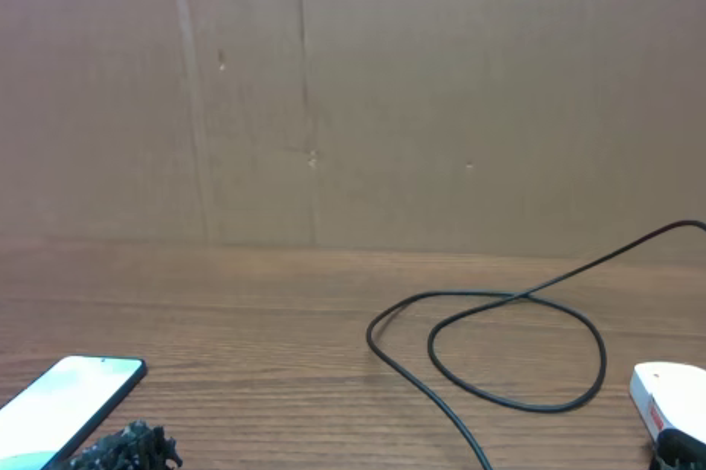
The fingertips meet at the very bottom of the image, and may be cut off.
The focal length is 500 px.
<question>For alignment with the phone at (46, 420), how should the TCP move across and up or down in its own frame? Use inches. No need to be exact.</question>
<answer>To center the phone at (46, 420) on the tool axis, the gripper moves 10 in left and 7 in down.</answer>
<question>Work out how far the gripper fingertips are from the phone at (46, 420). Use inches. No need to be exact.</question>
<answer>From the fingertips, the distance to the phone at (46, 420) comes to 14 in.</answer>
